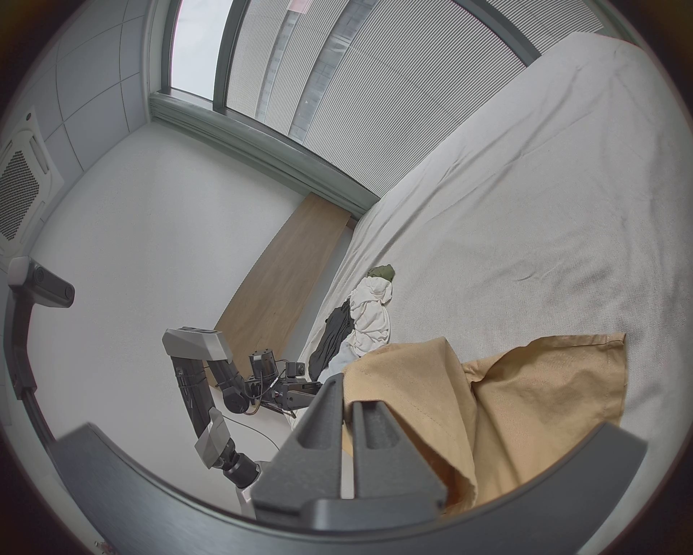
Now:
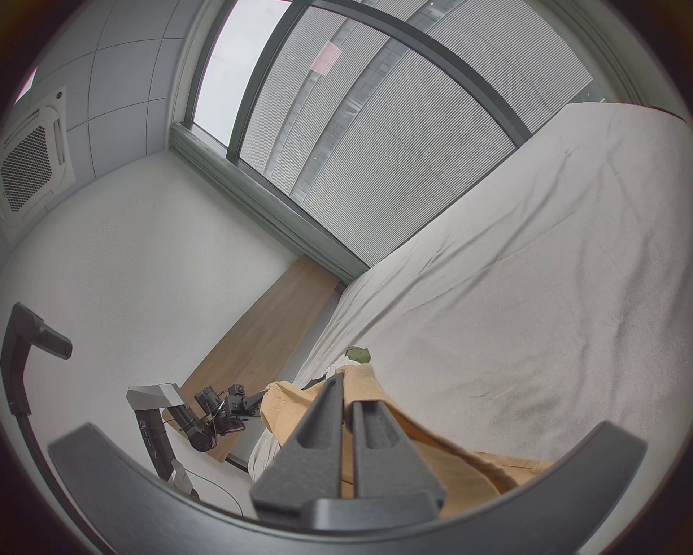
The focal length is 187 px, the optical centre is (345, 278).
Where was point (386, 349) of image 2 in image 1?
[410, 260]
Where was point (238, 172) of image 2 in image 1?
[229, 120]
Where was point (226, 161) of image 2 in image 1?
[214, 113]
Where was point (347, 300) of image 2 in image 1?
[361, 232]
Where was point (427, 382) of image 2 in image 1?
[463, 278]
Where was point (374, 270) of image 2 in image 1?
[387, 197]
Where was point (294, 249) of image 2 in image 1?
[300, 188]
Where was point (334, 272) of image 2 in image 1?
[345, 207]
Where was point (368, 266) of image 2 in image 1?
[379, 196]
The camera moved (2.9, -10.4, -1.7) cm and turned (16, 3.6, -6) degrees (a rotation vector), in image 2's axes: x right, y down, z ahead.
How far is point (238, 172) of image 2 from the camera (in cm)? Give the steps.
In image 1: (229, 120)
Lens distortion: too large to triangulate
Depth by eye ~ 129.0 cm
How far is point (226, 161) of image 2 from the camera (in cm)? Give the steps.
In image 1: (214, 113)
Lens distortion: too large to triangulate
Depth by eye ~ 126.3 cm
